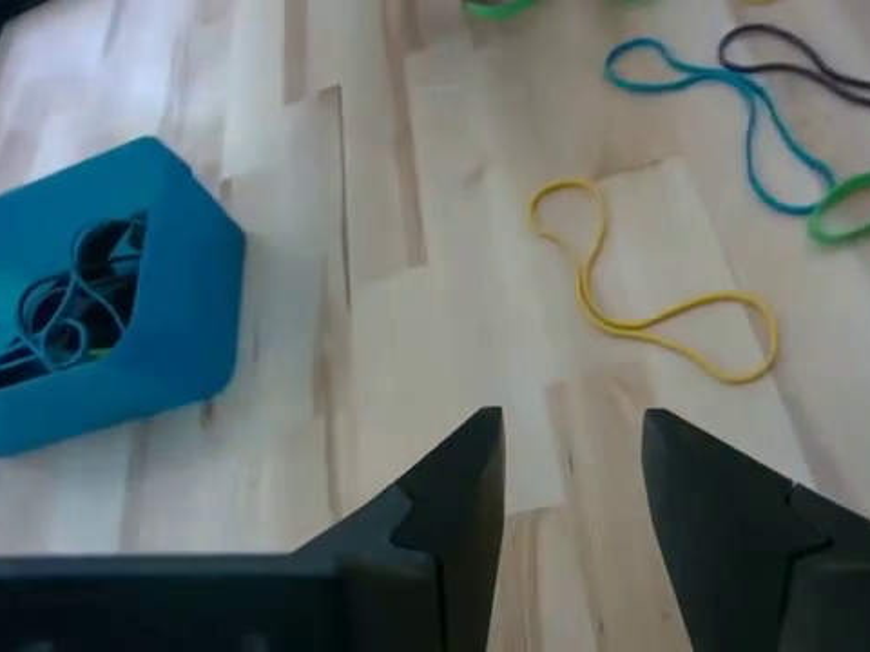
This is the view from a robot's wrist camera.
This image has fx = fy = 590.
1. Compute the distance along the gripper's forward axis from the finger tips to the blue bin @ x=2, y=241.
0.23 m.
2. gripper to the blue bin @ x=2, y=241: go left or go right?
Left for the blue bin @ x=2, y=241.
